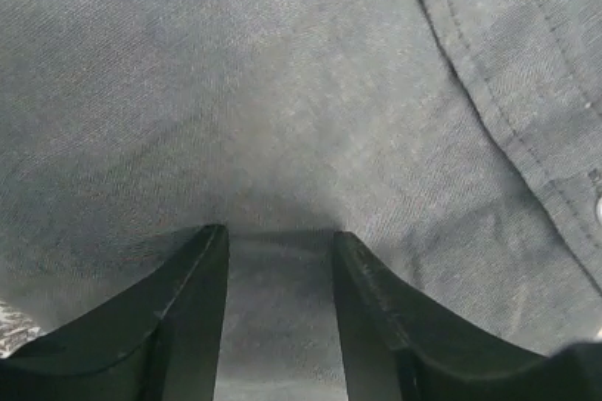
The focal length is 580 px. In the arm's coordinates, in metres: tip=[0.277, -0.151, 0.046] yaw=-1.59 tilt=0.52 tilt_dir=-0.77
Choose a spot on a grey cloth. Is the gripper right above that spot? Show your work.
Grey cloth: at (115, 33)
Going straight down, the gripper lands at: (272, 233)
Error right in the picture ≈ -0.033 m
Error up in the picture ≈ 0.055 m
Picture right, in the arm's axes = (cos(yaw), sin(yaw)) = (cos(-1.59), sin(-1.59)) = (-0.019, -1.000)
Picture up, in the arm's axes = (-sin(yaw), cos(yaw)) = (1.000, -0.019)
Move = error right · picture right + error up · picture up = -0.033 · (-0.019, -1.000) + 0.055 · (1.000, -0.019) = (0.056, 0.032) m
New position = tip + move = (0.277, -0.151) + (0.056, 0.032) = (0.333, -0.119) m
Length of the move = √(0.056² + 0.032²) = 0.064 m
Lined up (within 0.02 m)? 0.064 ≥ 0.02, so no
